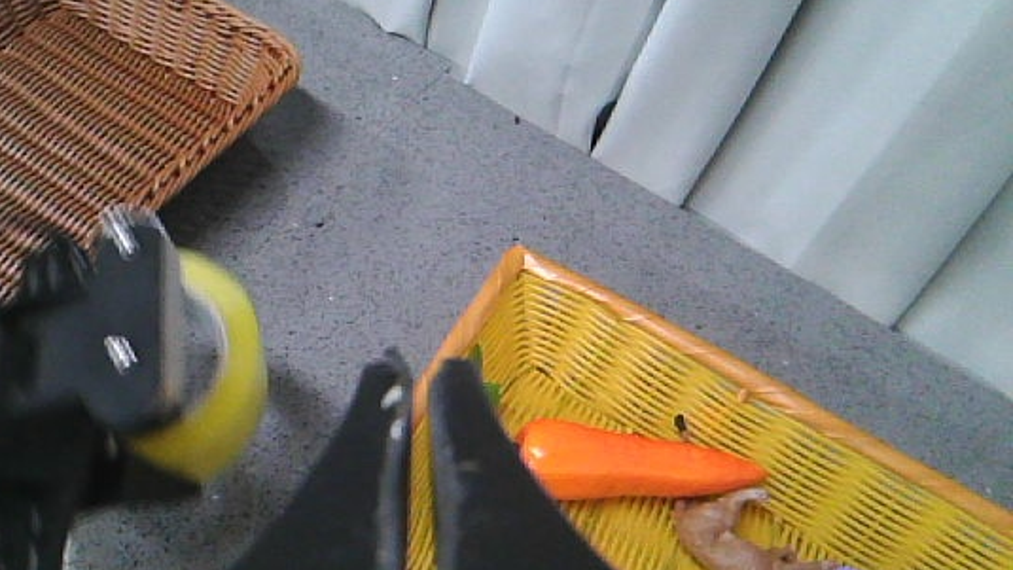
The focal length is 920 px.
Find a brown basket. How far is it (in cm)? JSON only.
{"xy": [52, 82], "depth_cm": 64.1}
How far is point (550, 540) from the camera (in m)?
0.074
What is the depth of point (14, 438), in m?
0.302
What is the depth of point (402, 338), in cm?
57.2
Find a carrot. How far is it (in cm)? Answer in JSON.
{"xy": [578, 461], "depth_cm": 48.9}
